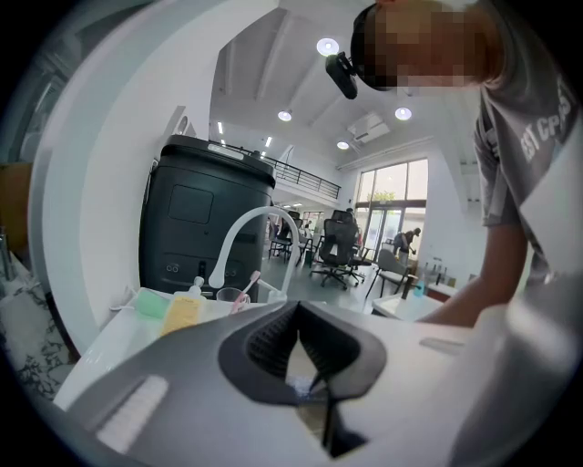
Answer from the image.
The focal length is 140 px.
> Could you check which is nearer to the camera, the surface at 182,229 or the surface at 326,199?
The surface at 182,229 is the nearer one.
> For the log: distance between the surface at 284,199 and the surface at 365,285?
Approximately 5.04m.
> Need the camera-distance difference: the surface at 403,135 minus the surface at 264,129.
Around -1.23m, I think.
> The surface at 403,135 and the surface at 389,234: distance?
That's roughly 3.74m.
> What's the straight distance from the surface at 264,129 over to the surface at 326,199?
Roughly 4.17m.
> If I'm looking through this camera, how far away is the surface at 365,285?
About 2.42m from the camera.
